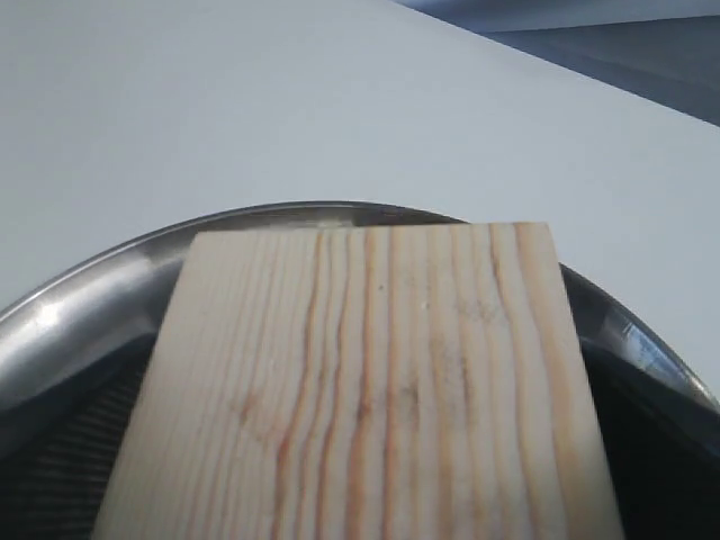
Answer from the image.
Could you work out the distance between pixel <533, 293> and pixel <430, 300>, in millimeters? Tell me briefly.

Somewhere around 18 mm.

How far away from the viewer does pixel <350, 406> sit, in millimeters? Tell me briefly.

Around 83 mm.

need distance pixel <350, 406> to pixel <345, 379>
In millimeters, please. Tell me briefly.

My estimate is 5 mm.

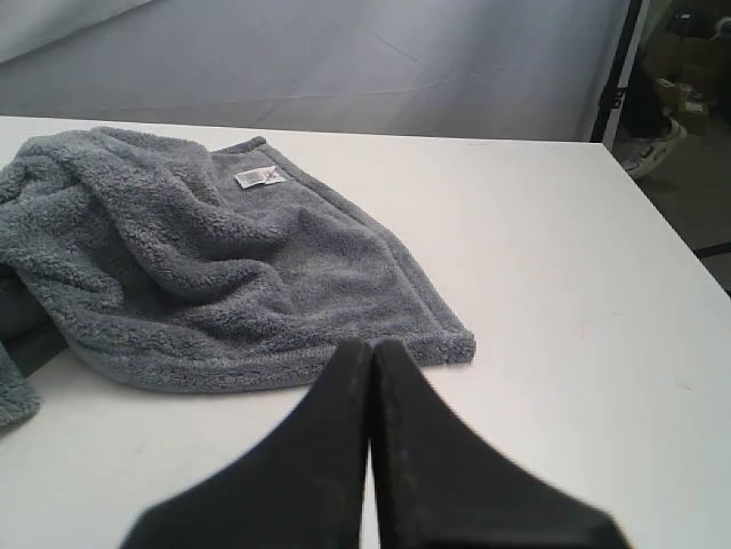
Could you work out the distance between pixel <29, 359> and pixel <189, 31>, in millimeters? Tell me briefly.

Somewhere around 838 mm.

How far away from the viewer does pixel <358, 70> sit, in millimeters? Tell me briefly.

Around 1082 mm.

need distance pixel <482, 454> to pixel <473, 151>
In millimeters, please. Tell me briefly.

My estimate is 606 mm.

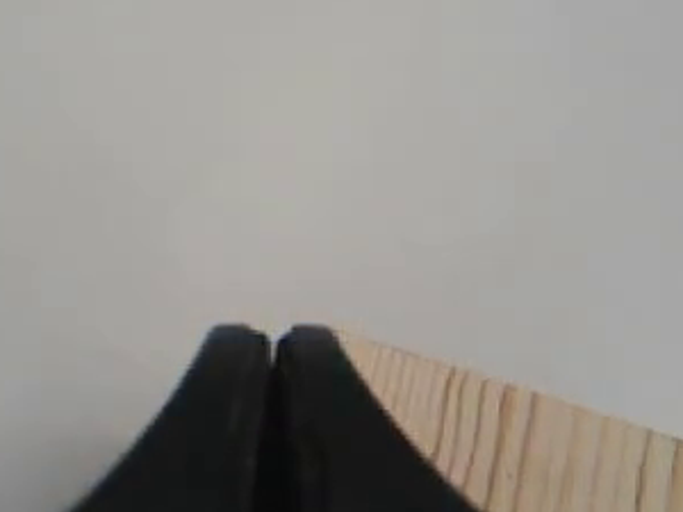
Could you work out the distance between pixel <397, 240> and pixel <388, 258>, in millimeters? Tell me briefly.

Somewhere around 7 mm.

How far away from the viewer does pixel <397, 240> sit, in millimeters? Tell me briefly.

Around 320 mm.

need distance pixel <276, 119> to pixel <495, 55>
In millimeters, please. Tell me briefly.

My estimate is 74 mm.

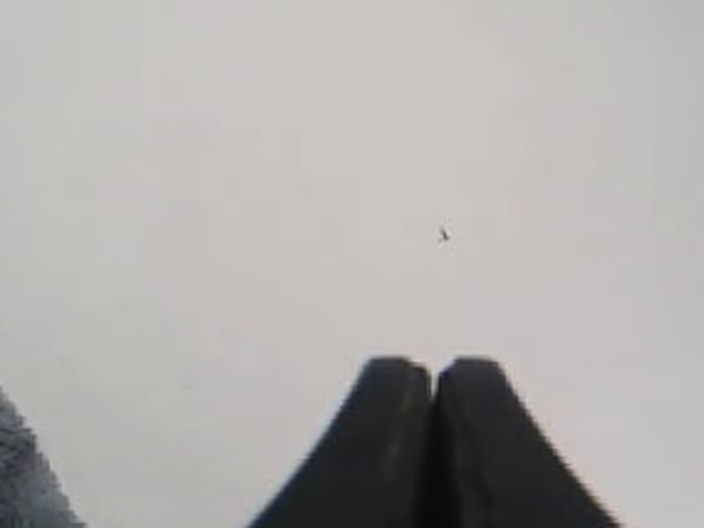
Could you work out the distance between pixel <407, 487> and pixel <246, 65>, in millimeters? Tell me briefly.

Somewhere around 420 mm.

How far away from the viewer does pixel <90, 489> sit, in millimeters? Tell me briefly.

Around 326 mm.

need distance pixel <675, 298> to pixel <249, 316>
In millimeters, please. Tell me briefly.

My estimate is 145 mm.

